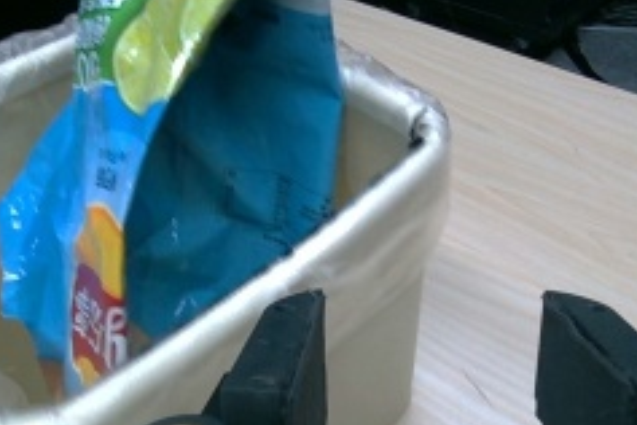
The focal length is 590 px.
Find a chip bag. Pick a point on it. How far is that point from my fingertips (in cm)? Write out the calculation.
Where the fingertips would meet: at (429, 332), depth ≈ 11.2 cm
Chip bag: at (167, 195), depth ≈ 22.1 cm
Forward = object depth - fingertip depth = 22.1 - 11.2 = 10.9 cm
Right of the fingertips ≈ -9.1 cm
Down from the fingertips ≈ -4.6 cm
Total distance = √(forward² + right² + down²) = √(10.9² + (-9.1)² + (-4.6)²) = 14.9 cm
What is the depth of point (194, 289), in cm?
24.0
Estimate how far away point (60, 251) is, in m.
0.204
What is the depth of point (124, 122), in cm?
15.9
